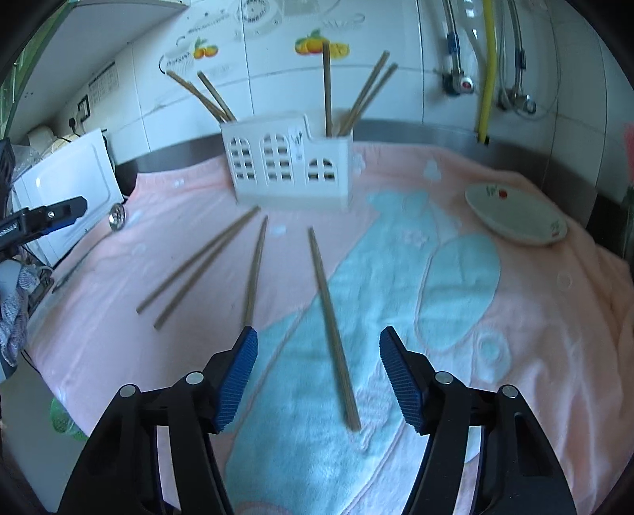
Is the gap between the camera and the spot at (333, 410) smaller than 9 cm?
No
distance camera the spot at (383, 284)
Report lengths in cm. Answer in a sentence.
Measured from the camera, the spot at (383, 284) is 22.6 cm away.
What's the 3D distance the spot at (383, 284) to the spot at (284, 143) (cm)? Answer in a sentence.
The direct distance between the spot at (383, 284) and the spot at (284, 143) works out to 22.0 cm.
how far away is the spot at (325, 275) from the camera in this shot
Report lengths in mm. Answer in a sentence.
Relative to the camera, the spot at (325, 275) sits at a depth of 243 mm.
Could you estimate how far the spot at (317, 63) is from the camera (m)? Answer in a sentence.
From where the picture was taken, the spot at (317, 63) is about 0.327 m away.
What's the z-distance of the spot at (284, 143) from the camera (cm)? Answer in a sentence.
The distance from the camera to the spot at (284, 143) is 29.1 cm.
